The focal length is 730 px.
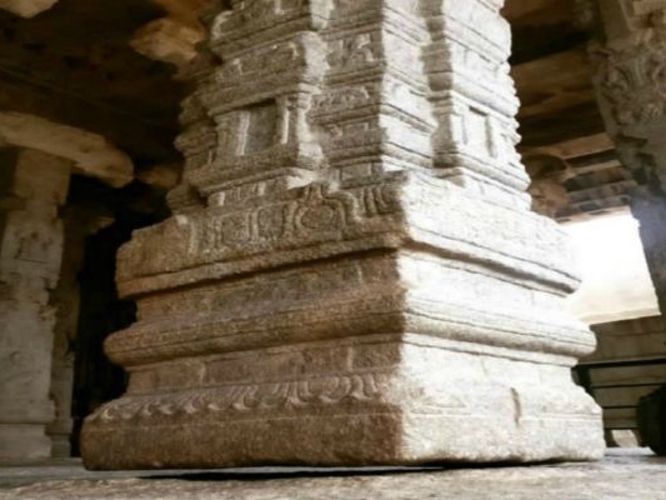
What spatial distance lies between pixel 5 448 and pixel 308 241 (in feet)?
15.0

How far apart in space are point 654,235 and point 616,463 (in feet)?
5.59

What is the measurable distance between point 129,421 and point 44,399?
4279 millimetres

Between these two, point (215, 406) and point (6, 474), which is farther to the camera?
point (6, 474)

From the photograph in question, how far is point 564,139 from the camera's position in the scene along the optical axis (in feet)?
24.0

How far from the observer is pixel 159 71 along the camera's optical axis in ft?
19.6

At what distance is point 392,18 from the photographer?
2363mm

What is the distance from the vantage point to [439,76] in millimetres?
2370

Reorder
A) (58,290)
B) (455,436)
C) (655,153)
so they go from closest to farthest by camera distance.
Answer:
(455,436) → (655,153) → (58,290)

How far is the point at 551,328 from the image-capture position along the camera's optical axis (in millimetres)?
2117

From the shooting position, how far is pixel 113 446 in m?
2.11

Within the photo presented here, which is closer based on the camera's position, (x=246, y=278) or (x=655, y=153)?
(x=246, y=278)

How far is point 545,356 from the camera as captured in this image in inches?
84.6

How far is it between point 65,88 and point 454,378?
5.32 metres

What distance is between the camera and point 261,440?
1.78m

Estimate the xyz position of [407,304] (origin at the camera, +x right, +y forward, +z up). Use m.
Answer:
(0.17, 1.71, -0.13)

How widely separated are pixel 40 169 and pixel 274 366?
17.5 feet

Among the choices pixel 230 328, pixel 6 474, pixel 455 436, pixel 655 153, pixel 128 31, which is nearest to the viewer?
pixel 455 436

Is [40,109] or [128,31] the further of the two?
[40,109]

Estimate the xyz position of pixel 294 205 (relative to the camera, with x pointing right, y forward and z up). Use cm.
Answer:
(-11, 205, 12)

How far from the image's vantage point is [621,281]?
1256 centimetres

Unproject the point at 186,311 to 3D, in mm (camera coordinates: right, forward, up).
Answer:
(-447, 2231, -189)

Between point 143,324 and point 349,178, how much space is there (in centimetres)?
81
